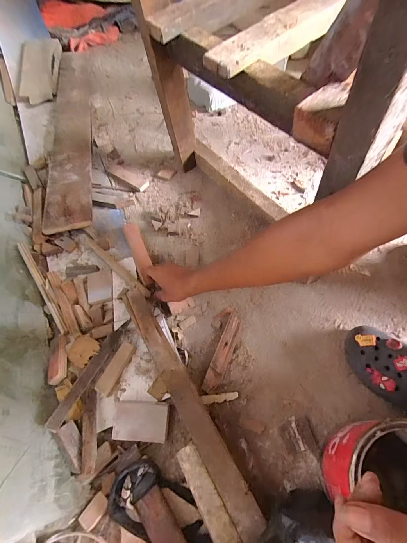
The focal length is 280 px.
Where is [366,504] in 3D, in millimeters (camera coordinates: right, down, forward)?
(116, 165, 195)

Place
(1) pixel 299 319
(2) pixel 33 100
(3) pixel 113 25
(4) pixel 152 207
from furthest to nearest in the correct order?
1. (3) pixel 113 25
2. (2) pixel 33 100
3. (4) pixel 152 207
4. (1) pixel 299 319

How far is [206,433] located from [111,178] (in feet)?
2.349

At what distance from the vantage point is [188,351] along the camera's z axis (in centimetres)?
56.3

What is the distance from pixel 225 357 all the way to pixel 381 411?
0.278 meters

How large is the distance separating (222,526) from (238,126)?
0.964 meters

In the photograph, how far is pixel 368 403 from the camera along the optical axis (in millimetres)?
478

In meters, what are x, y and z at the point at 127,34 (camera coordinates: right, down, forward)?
(-0.350, -1.091, 1.267)

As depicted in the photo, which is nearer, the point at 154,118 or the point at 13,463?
the point at 13,463

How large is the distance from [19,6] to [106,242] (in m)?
1.558

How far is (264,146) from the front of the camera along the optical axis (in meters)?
0.828

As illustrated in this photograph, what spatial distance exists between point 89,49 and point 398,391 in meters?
1.661

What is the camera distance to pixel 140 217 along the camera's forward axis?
75.1cm

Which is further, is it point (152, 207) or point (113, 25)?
point (113, 25)

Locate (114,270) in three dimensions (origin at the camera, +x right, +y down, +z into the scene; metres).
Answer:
(-0.207, -0.002, 0.642)

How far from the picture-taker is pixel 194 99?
0.923 metres

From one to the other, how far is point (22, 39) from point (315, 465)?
1.907 m

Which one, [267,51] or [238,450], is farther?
[238,450]

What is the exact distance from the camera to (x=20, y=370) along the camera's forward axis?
50.9cm

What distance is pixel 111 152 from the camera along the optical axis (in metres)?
0.885

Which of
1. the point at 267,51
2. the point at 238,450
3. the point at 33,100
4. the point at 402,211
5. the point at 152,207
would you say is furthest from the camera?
the point at 33,100

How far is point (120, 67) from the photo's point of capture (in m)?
1.147

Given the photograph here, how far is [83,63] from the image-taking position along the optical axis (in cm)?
115.4
